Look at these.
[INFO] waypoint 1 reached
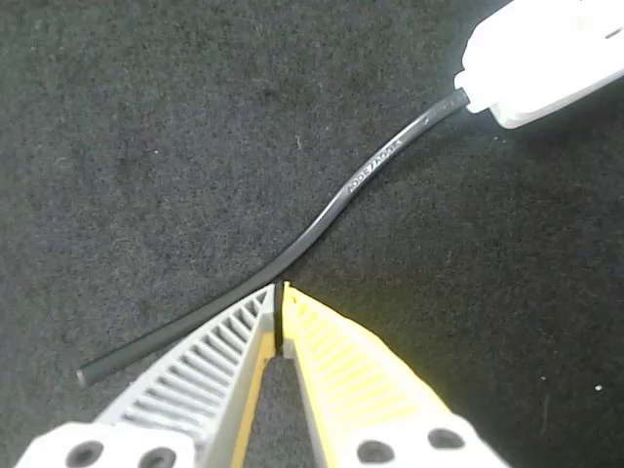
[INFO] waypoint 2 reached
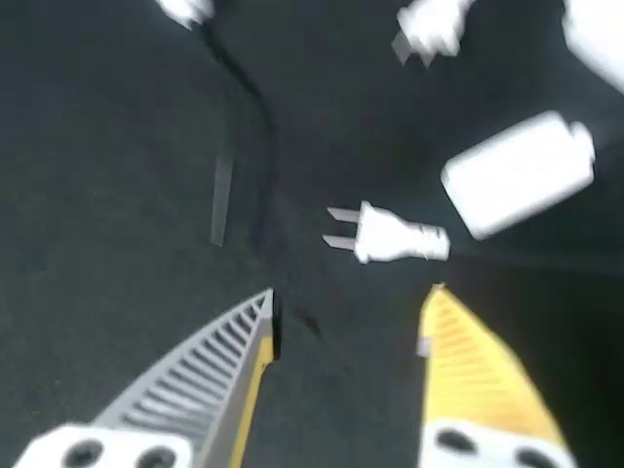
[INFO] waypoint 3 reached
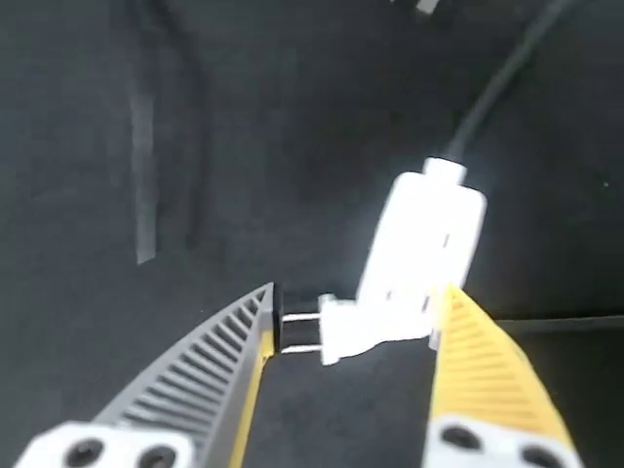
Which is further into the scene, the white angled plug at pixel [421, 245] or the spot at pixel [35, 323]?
spot at pixel [35, 323]
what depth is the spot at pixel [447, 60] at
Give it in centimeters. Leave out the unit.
15.1
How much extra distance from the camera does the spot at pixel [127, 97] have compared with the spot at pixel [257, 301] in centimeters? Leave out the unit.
4.4
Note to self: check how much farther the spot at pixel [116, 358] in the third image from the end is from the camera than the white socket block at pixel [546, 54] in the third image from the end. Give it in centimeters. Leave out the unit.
2.6
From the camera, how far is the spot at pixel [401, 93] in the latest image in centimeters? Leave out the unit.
15.4
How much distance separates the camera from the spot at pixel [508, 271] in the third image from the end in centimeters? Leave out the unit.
12.9
